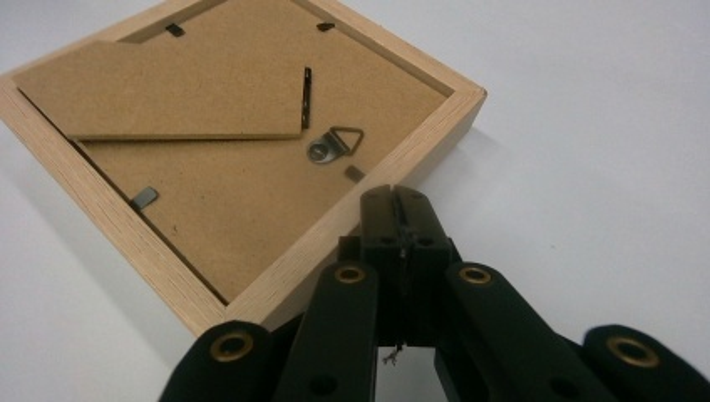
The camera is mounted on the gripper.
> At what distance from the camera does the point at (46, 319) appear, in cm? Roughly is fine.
Somewhere near 11 centimeters.
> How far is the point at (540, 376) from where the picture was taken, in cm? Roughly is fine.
The point at (540, 376) sits about 5 centimeters away.
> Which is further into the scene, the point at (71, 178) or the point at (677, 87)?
The point at (677, 87) is the farther one.
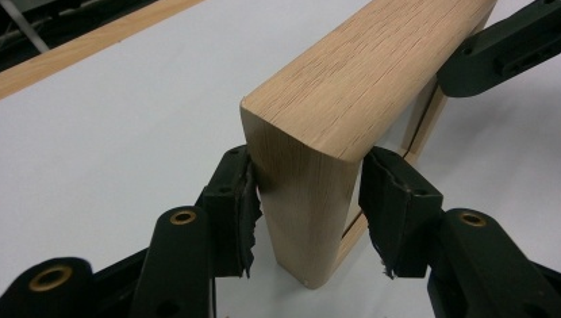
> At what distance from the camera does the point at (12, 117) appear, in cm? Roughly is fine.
Somewhere near 26 centimeters.
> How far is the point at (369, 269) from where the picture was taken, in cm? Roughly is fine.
The point at (369, 269) sits about 16 centimeters away.
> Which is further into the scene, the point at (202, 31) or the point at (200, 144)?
The point at (202, 31) is the farther one.
